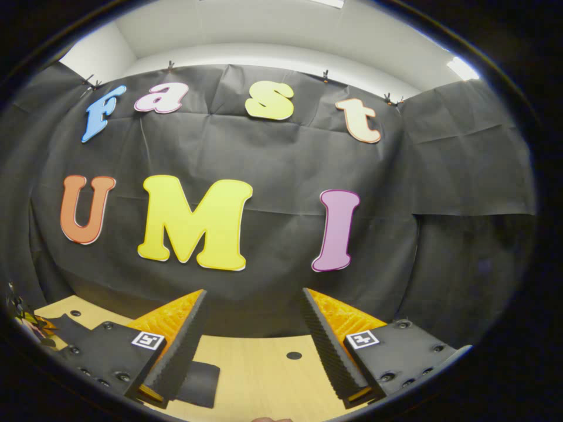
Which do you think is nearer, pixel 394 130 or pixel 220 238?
pixel 220 238

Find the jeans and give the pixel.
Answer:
(197, 384)

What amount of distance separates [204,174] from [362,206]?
63.3cm

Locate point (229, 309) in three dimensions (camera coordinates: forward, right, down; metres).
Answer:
(0.584, -0.178, 0.412)

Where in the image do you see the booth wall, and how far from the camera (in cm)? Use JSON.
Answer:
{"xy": [288, 152], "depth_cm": 70.5}

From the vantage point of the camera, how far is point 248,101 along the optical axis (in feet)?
2.30

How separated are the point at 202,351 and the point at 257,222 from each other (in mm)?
578

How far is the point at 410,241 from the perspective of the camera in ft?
2.54

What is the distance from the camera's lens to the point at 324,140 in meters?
0.76

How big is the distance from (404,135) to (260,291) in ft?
3.87

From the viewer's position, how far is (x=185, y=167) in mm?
593

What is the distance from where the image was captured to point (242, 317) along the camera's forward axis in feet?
1.98

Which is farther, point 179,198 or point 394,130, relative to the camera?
point 394,130

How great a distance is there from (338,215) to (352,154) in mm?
324

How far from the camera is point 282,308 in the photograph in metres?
0.65

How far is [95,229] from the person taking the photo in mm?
444

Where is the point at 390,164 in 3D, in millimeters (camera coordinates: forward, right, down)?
(799, 545, -255)

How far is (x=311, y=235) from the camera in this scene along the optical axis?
67.4cm
